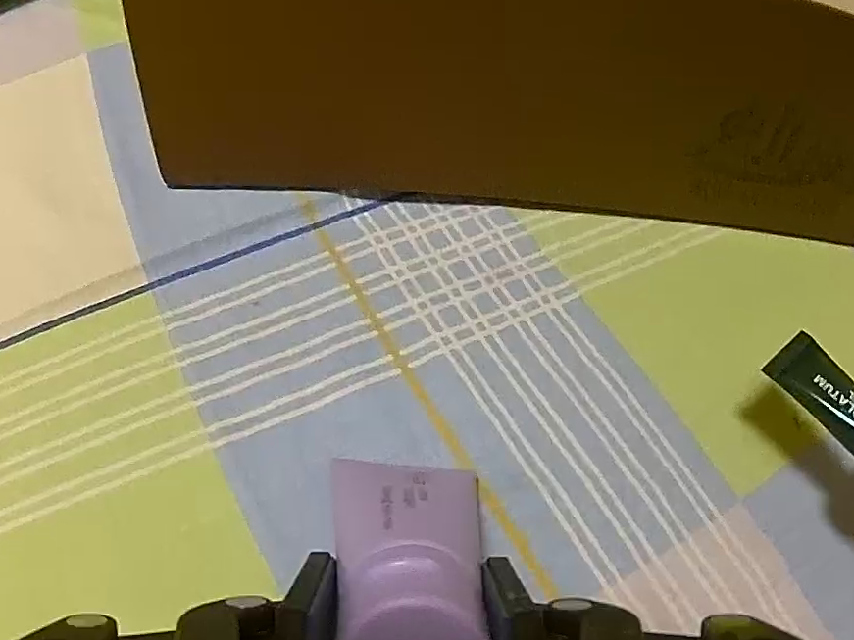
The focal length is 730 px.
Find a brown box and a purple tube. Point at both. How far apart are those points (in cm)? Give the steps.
Brown box: pixel (674, 33), depth: about 21.2 cm
Purple tube: pixel (385, 630), depth: about 12.2 cm
Offset in the image plane: about 18.5 cm
Depth offset = 21.2 - 12.2 = 9.0 cm
Distance = sqrt(offset in the image plane^2 + depth offset^2) = sqrt(18.5^2 + 9.0^2) = 20.6 cm
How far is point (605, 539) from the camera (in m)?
0.222
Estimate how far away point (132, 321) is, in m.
0.251
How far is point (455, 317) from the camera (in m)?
0.262
